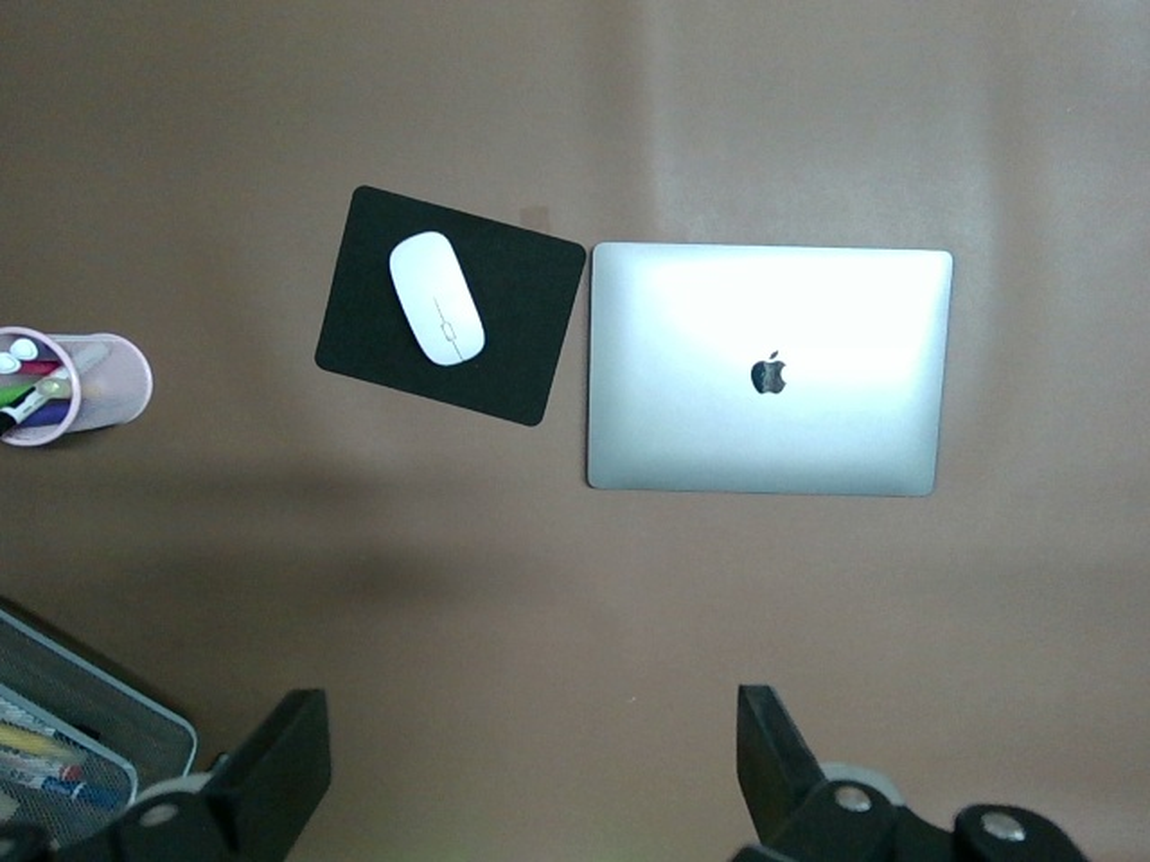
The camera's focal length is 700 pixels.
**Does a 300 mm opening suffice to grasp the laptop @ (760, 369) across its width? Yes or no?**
yes

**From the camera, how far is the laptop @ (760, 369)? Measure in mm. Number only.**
596

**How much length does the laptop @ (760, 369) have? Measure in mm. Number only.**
301

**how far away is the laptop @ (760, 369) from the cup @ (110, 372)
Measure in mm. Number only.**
551

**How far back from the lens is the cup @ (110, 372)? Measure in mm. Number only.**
583

